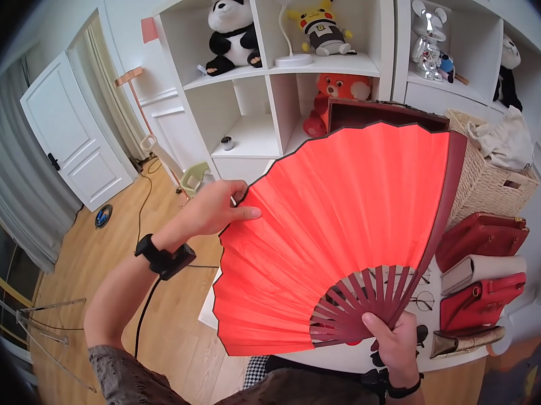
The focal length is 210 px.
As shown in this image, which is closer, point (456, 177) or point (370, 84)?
point (456, 177)

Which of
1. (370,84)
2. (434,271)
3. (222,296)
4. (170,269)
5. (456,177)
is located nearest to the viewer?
(456,177)

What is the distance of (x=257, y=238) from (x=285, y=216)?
5.6cm

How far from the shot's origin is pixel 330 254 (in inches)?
10.35

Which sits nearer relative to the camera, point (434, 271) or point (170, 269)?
point (170, 269)

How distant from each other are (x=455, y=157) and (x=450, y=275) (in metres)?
0.356

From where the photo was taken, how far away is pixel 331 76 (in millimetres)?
622

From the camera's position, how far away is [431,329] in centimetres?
30.8

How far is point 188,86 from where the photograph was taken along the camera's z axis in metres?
0.651

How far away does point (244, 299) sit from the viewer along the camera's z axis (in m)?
0.324

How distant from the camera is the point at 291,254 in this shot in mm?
286

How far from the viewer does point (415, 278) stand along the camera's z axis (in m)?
0.200

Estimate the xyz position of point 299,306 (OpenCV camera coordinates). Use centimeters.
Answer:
(4.2, 15.4, 27.7)

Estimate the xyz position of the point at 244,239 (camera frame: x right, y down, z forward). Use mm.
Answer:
(-42, 59, 325)

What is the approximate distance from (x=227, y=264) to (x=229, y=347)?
0.183m

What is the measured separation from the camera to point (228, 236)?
0.336m

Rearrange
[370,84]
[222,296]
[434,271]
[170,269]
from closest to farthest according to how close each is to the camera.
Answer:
[170,269]
[222,296]
[434,271]
[370,84]

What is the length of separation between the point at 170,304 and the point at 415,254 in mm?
1422

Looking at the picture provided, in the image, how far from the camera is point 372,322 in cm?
21.7

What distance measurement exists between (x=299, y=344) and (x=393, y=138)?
1.135 ft

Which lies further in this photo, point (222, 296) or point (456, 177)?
point (222, 296)

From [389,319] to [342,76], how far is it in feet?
2.375

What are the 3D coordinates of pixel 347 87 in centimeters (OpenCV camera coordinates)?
(26.6, -40.8, 61.2)
